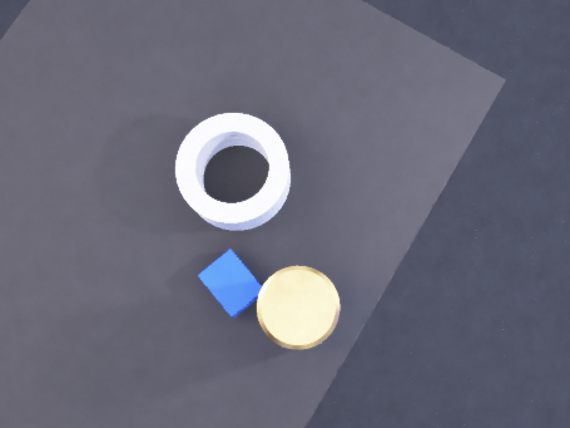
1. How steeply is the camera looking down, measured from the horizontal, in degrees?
79
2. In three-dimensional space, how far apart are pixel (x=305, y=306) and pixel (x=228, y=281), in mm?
121
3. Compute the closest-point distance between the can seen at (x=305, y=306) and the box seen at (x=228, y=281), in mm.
5
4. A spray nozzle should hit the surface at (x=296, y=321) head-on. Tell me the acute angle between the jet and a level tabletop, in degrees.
90
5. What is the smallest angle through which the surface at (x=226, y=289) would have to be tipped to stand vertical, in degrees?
90
